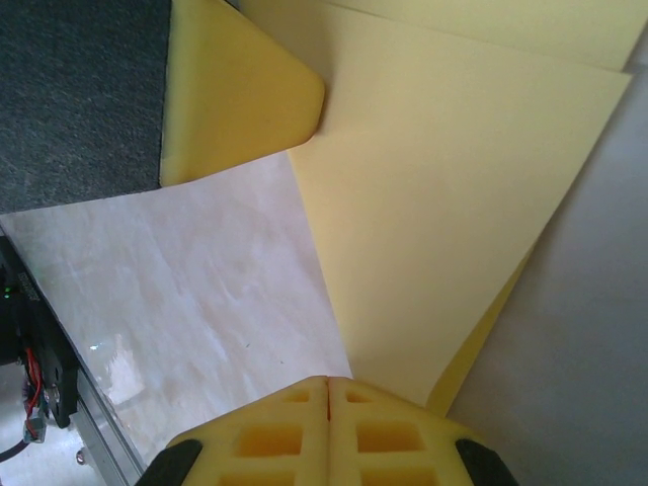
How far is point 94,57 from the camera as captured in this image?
6.2 cm

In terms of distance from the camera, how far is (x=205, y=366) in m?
0.152

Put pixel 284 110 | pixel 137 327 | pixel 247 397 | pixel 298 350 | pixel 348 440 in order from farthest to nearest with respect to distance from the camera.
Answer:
pixel 137 327, pixel 247 397, pixel 298 350, pixel 284 110, pixel 348 440

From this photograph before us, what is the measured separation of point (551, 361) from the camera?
6.9 centimetres

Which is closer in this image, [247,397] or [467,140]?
[467,140]

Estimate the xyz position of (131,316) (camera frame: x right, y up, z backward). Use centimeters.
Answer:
(-9.5, -3.4, -19.6)

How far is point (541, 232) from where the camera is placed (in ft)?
0.222

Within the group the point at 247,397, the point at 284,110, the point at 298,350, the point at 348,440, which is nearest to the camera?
the point at 348,440

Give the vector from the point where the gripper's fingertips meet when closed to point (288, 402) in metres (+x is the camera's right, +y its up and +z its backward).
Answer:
(-0.008, 0.005, 0.016)

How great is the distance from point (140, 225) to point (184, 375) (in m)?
0.067

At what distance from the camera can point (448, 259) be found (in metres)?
0.080

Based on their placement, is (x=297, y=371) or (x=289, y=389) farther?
(x=297, y=371)

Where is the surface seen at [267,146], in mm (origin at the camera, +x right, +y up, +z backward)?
(-12, 22, -86)

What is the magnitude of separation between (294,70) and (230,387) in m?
0.109

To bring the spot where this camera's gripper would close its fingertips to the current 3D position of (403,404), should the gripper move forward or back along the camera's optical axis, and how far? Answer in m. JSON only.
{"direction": "back", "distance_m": 0.017}

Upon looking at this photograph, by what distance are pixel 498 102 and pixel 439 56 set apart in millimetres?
15

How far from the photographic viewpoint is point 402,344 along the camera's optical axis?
0.291 ft

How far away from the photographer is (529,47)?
0.065 meters

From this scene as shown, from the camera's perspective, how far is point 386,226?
0.291 feet

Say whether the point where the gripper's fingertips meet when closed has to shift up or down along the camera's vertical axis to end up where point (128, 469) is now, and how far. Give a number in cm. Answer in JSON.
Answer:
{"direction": "down", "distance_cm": 9.6}

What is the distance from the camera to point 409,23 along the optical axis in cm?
7.8

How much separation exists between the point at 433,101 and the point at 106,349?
227 mm

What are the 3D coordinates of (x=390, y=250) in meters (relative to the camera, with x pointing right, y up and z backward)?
(0.015, -0.001, -0.089)

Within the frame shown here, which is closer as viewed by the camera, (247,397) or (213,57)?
(213,57)

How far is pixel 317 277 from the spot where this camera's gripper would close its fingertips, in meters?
0.030

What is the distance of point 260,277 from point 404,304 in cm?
5.0

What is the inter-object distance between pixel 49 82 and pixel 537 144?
0.263 ft
